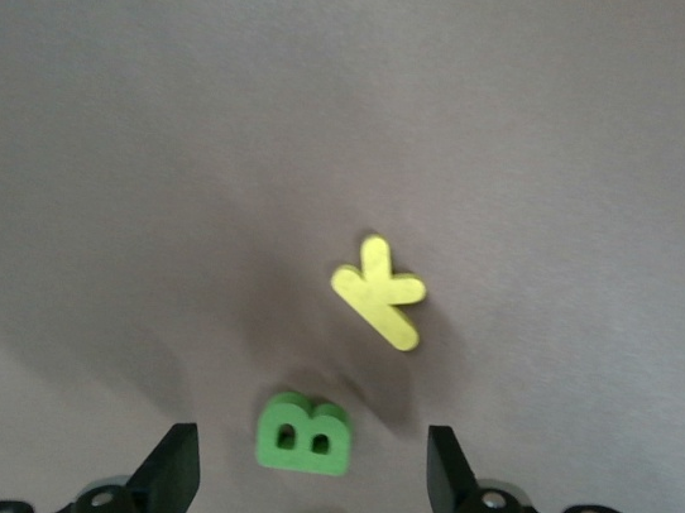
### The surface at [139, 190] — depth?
158 mm.

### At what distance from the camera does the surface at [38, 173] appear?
159 mm.

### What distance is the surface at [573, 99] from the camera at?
144 mm.

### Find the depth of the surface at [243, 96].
150 mm.

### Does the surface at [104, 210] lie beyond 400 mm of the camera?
No.

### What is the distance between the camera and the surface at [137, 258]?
161 mm.

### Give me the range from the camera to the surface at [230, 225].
157 mm.

